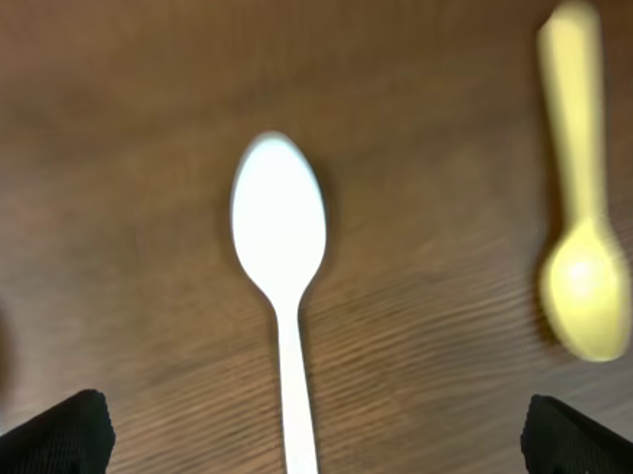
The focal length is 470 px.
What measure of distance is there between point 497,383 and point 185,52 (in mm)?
201

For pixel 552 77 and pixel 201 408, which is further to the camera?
pixel 552 77

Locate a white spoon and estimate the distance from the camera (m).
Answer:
(279,232), 0.192 m

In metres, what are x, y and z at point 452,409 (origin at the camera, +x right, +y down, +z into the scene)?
(0.056, 0.071, 0.191)

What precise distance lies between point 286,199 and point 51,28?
14.0cm

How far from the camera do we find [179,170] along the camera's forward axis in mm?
207

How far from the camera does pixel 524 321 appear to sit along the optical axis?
20.0cm

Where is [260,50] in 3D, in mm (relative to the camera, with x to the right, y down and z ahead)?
(-26, -87, 220)

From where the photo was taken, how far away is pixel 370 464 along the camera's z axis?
186 millimetres

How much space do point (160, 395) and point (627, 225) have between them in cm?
21.5

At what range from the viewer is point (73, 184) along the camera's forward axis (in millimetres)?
204

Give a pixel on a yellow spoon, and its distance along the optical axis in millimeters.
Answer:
[588, 274], 193 millimeters

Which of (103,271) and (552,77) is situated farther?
(552,77)

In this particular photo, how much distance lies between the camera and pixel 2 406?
0.606ft

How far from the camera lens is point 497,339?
0.649 feet

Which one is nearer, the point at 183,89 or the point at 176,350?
the point at 176,350

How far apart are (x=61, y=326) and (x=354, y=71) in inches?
6.67

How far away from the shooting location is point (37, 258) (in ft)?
0.646

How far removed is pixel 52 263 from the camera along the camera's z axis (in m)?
0.197

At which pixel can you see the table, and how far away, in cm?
(74, 157), 20.6 cm
